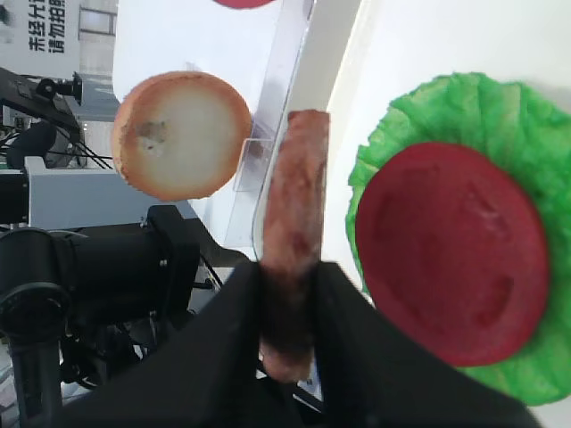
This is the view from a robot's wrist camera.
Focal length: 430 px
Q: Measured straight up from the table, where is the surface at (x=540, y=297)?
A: Its height is 2.9 centimetres.
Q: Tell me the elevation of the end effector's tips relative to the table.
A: I'd estimate 10.3 centimetres.
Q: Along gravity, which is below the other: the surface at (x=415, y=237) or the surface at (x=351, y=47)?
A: It's the surface at (x=351, y=47).
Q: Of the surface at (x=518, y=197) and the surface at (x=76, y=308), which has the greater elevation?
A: The surface at (x=76, y=308) is higher.
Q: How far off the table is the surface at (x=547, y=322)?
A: Its height is 2.5 centimetres.
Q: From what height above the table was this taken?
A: The camera is at 17.2 centimetres.
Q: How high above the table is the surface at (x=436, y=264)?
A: It's 3.2 centimetres up.
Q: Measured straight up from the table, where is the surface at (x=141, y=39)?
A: Its height is 0.0 centimetres.
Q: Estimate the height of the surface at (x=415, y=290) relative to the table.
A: Its height is 3.3 centimetres.
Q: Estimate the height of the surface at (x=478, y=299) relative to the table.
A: Its height is 3.2 centimetres.
